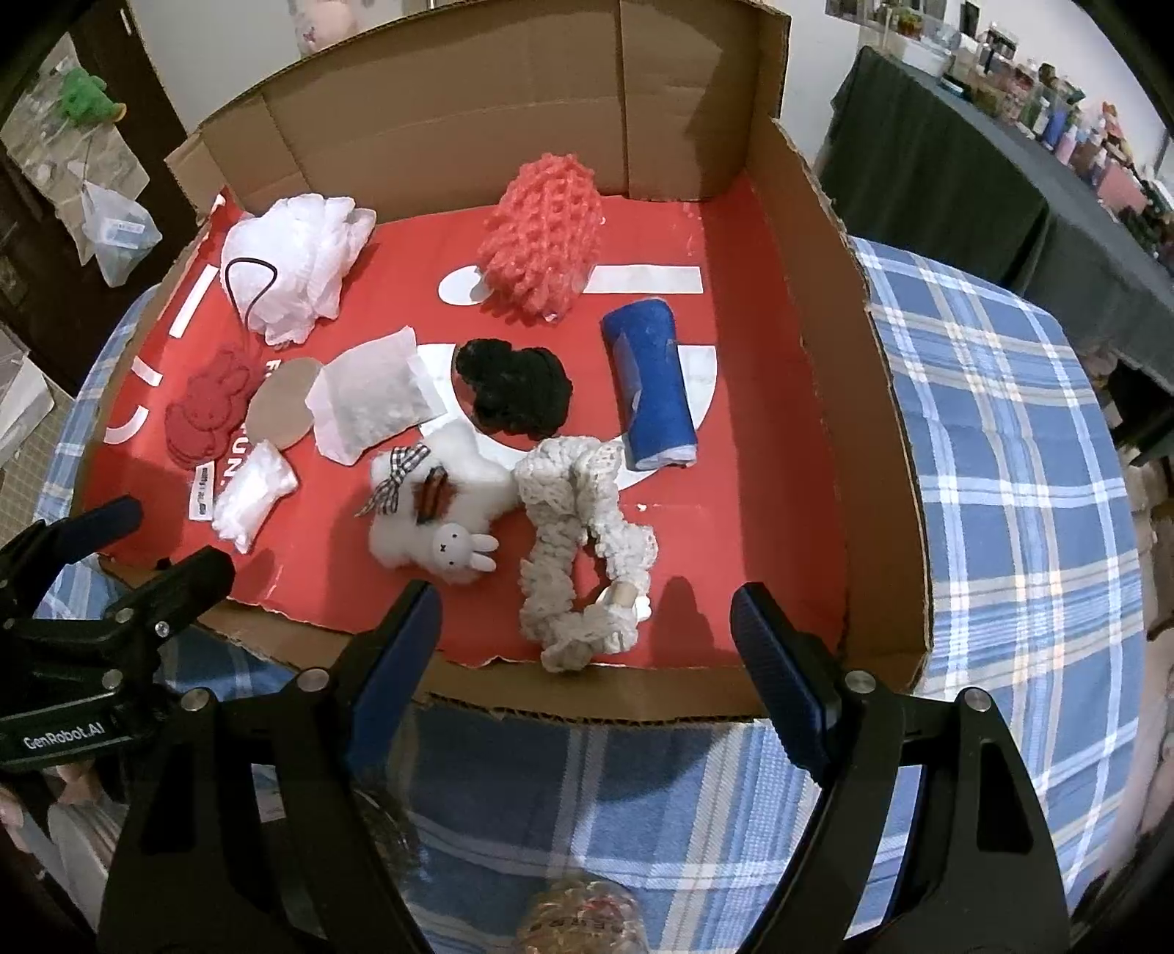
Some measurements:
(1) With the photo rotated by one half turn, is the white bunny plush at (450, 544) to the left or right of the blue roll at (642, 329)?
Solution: right
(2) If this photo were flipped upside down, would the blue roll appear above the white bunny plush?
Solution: no
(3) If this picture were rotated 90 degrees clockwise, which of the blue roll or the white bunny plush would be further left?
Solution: the white bunny plush
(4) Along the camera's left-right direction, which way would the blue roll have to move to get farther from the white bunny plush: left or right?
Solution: right
